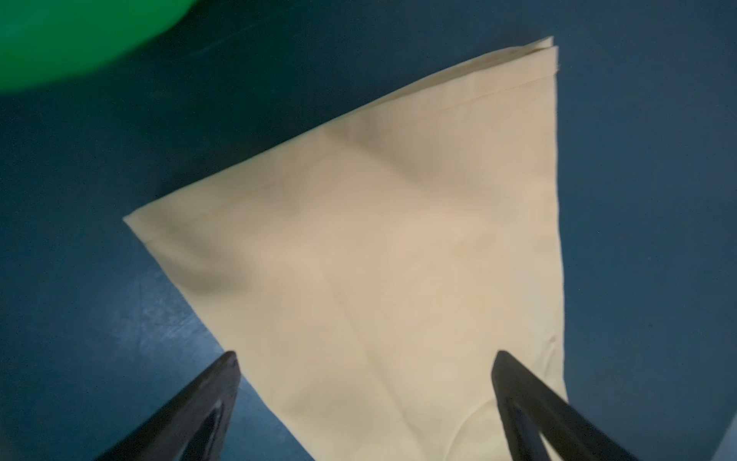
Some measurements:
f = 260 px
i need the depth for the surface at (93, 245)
12.0 centimeters
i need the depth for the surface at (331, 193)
14.7 centimeters
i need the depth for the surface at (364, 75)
14.3 centimeters
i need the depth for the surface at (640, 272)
25.9 centimeters
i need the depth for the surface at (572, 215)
21.2 centimeters
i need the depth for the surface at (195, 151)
12.5 centimeters
